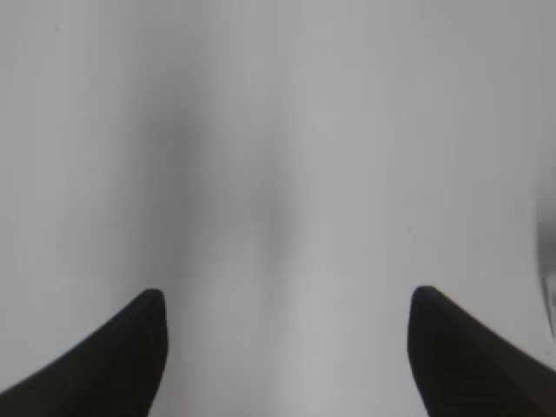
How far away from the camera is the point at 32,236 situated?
32.4 cm

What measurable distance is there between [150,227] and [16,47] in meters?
0.17

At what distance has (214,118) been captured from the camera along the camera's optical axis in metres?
0.34

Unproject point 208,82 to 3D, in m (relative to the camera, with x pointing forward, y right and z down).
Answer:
(0.337, -0.055, -0.088)

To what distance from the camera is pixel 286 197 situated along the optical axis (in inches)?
13.03

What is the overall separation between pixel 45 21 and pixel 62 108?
0.07m

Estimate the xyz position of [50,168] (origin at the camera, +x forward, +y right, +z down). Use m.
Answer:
(0.328, -0.173, -0.020)

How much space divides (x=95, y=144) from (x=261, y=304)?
176 millimetres

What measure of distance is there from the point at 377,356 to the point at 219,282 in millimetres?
131

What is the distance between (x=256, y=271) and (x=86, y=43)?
8.71 inches

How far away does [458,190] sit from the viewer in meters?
0.33

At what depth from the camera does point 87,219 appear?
12.82 inches

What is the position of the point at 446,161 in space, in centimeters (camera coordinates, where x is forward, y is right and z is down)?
(33.6, 13.2, -2.6)

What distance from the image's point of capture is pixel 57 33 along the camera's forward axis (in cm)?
33.6

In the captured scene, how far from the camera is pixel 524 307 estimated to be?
327 millimetres

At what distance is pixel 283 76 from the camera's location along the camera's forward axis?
13.32 inches

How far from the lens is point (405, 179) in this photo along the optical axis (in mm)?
334

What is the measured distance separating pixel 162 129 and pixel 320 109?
12.5cm
